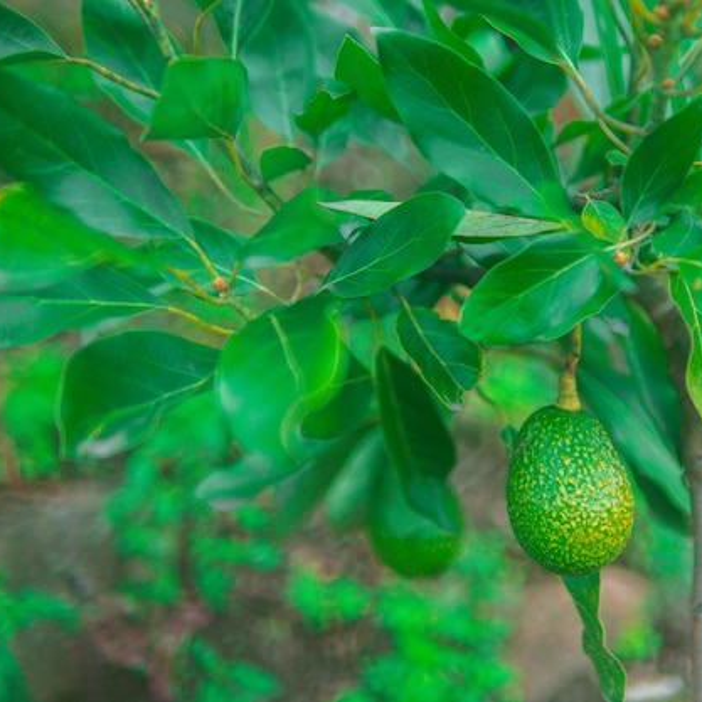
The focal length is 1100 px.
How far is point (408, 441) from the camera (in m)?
0.72
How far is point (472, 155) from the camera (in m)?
0.59
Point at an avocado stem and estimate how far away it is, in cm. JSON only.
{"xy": [569, 372], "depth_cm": 71.6}
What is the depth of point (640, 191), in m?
0.58
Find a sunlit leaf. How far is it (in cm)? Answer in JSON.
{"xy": [472, 127], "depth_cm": 58.3}
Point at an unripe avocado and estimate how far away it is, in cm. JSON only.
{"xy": [568, 492], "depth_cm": 65.6}
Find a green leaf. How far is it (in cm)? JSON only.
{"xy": [467, 226], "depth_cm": 58.7}
